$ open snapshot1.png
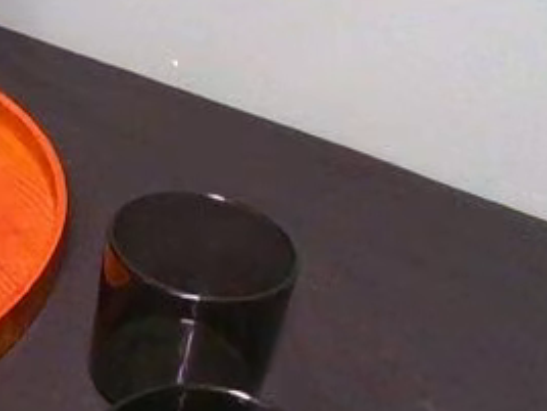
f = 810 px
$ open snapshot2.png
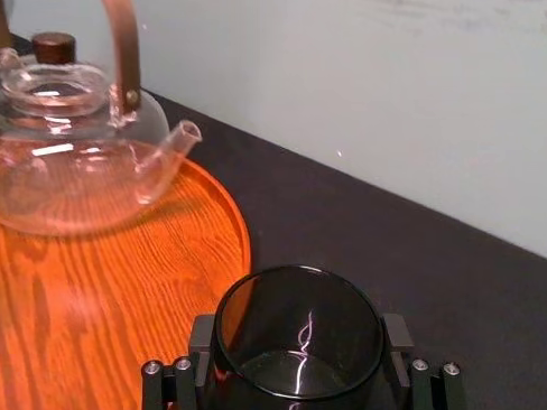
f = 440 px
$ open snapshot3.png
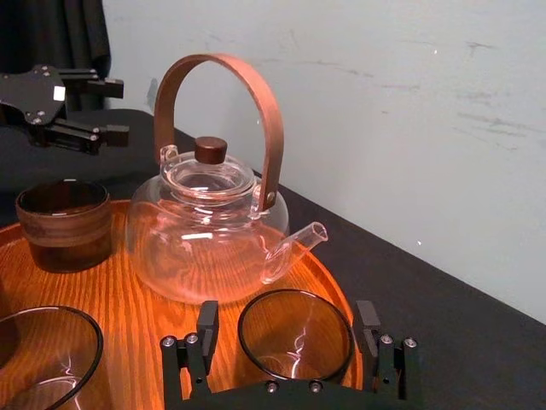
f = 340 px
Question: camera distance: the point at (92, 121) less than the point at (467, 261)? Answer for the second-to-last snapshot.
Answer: Yes.

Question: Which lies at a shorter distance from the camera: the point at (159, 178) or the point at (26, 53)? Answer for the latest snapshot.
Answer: point at (159, 178)

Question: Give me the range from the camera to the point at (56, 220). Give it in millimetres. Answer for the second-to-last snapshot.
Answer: 287

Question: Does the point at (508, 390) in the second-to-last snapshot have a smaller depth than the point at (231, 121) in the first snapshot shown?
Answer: Yes.

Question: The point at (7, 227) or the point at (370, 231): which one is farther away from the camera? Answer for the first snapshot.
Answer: point at (370, 231)

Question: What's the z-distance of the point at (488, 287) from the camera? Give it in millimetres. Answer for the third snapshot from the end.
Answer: 394

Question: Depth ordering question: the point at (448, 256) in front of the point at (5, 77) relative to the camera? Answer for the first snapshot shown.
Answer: Yes.

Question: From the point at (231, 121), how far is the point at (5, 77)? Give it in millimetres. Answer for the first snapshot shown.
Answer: 142

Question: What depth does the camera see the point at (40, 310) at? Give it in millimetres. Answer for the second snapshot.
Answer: 249

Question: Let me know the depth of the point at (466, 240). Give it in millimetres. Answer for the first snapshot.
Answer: 431

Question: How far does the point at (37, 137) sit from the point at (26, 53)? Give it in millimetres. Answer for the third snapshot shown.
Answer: 761

